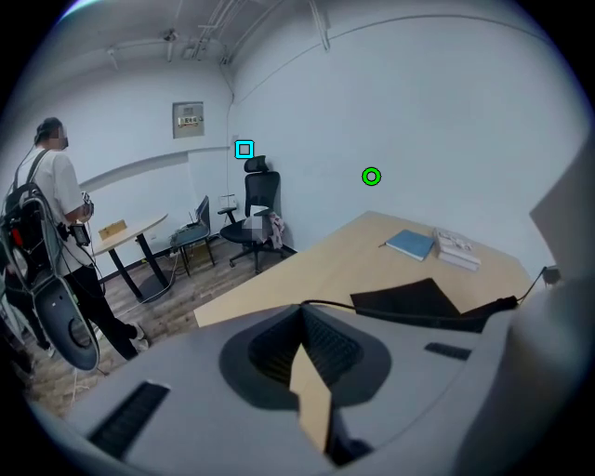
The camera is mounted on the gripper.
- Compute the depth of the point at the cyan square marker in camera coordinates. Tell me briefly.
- Approximately 1708 millimetres.
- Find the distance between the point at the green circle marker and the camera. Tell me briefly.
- It's roughly 796 millimetres from the lens.
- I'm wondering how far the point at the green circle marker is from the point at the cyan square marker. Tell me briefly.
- It comes to 1744 millimetres.
